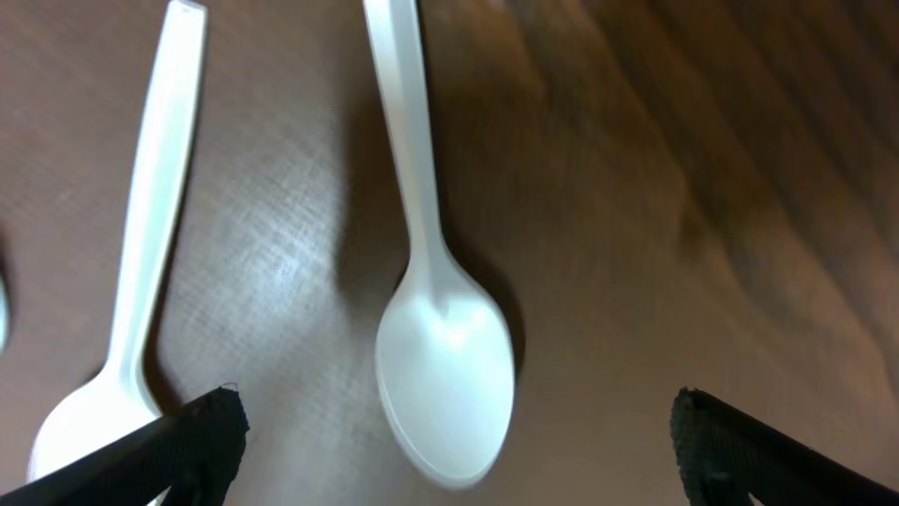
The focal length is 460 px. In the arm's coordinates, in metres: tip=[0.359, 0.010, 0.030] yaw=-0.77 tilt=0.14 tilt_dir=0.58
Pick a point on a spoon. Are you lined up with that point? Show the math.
Spoon: pixel (444, 360)
Spot straight below the gripper: (446, 341)
Error right in the picture ~ 0.000 m
Error up in the picture ~ -0.006 m
Picture right, in the arm's axes = (cos(yaw), sin(yaw)) = (cos(-0.77), sin(-0.77)) = (0.718, -0.696)
Picture up, in the arm's axes = (-sin(yaw), cos(yaw)) = (0.696, 0.718)
Move = error right * picture right + error up * picture up = 0.000 * (0.718, -0.696) + (-0.006) * (0.696, 0.718) = (-0.004, -0.004) m
New position = tip + move = (0.359, 0.010) + (-0.004, -0.004) = (0.355, 0.006) m
Length of the move = sqrt((-0.004)**2 + (-0.004)**2) = 0.006 m
Lined up (within 0.02 m)? 0.006 < 0.02, so yes
